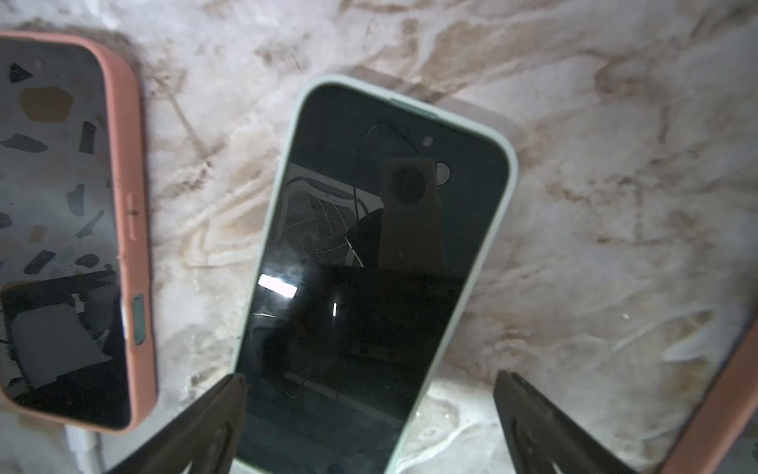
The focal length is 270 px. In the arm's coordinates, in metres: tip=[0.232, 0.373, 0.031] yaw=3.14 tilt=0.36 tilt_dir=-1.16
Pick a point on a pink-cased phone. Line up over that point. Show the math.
Pink-cased phone: at (119, 81)
Spot straight below the gripper: (376, 379)
Offset right in the picture ≈ -0.090 m
Offset up in the picture ≈ 0.100 m
Picture right, in the arm's axes = (cos(yaw), sin(yaw)) = (cos(3.14), sin(3.14)) = (-1.000, 0.002)
Picture up, in the arm's axes = (-sin(yaw), cos(yaw)) = (-0.002, -1.000)
Move = offset right * picture right + offset up * picture up = -0.090 * (-1.000, 0.002) + 0.100 * (-0.002, -1.000) = (0.090, -0.100) m
Goal = tip + move = (0.232, 0.373) + (0.090, -0.100) = (0.322, 0.273) m
Distance to move = sqrt(0.090^2 + (-0.100)^2) = 0.135 m
Lined up before the move (within 0.02 m)? 0.135 >= 0.02, so no
